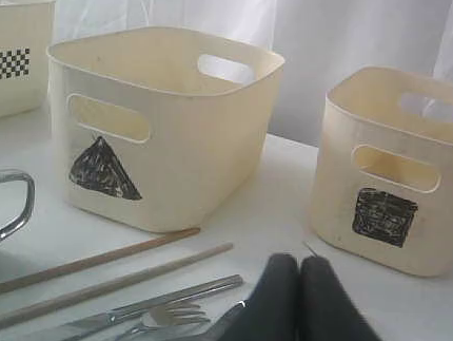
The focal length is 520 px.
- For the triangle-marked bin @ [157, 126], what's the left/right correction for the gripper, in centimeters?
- 12.1cm to the left
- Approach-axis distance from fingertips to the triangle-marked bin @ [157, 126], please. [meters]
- 0.332m
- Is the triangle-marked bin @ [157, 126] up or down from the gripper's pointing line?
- down
